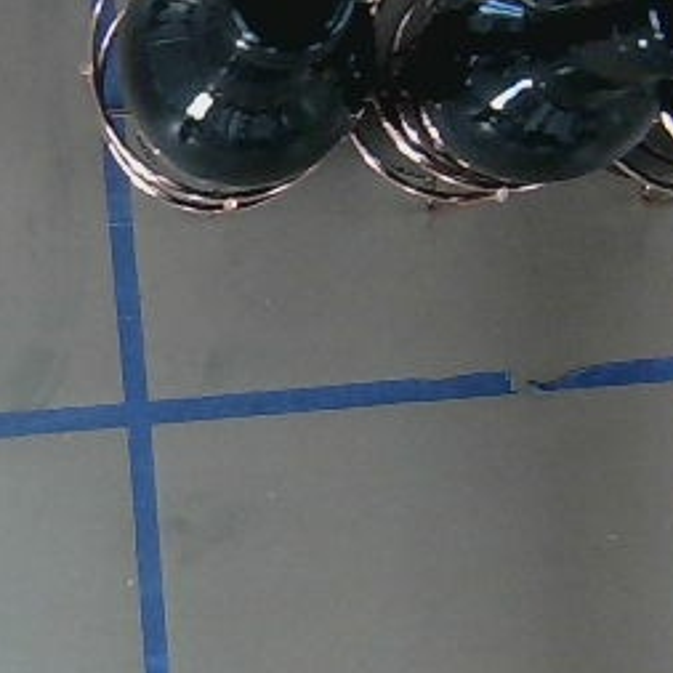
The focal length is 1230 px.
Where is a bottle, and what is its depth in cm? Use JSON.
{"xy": [246, 57], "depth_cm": 25.1}
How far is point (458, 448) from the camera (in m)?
0.508
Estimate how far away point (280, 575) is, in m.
0.512
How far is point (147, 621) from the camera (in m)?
0.513
